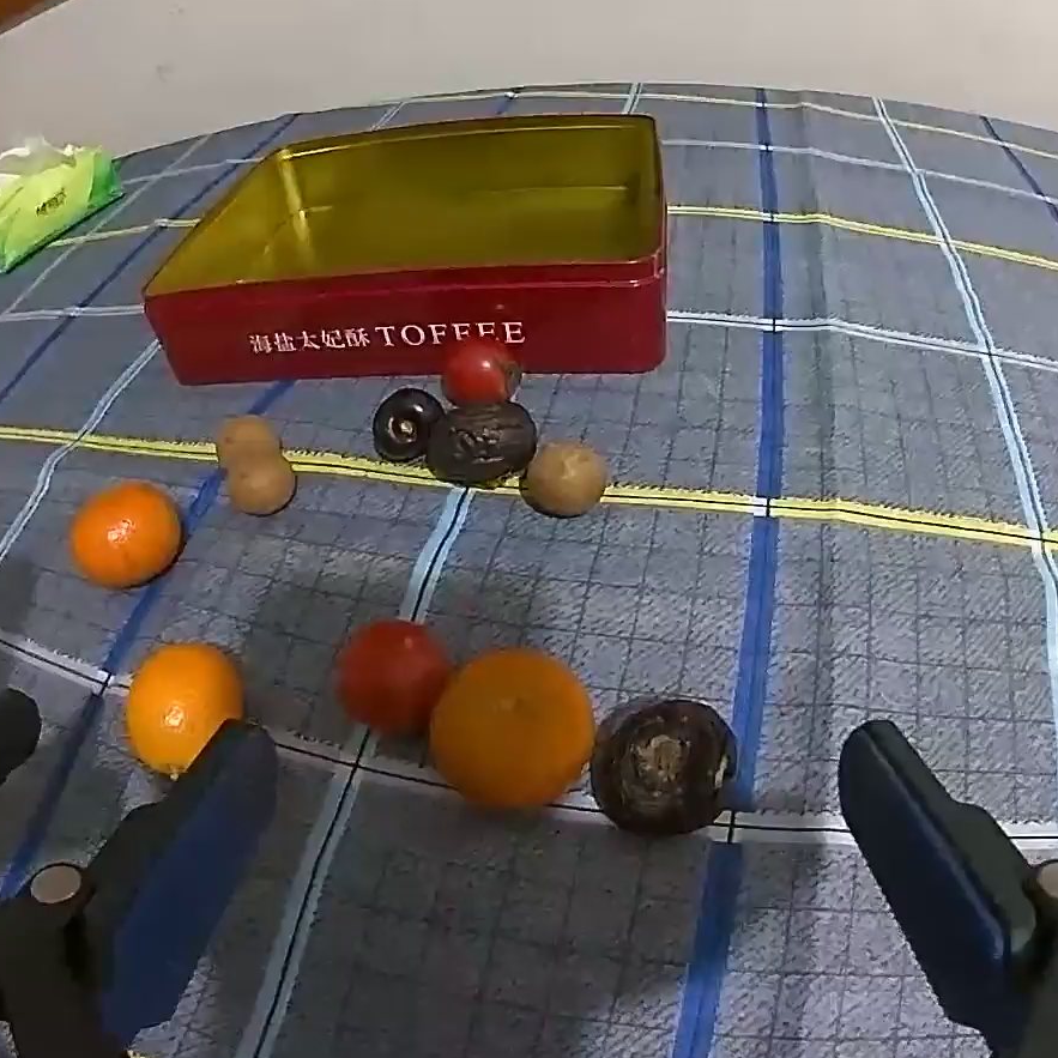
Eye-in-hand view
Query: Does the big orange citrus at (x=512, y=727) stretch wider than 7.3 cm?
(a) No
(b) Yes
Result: (a) No
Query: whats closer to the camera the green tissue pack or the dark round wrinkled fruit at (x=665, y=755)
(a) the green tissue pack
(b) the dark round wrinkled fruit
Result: (b) the dark round wrinkled fruit
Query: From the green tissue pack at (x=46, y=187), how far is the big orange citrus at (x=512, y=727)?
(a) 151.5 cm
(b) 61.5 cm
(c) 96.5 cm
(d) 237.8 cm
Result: (b) 61.5 cm
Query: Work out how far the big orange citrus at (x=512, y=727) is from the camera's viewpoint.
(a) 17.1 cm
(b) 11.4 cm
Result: (a) 17.1 cm
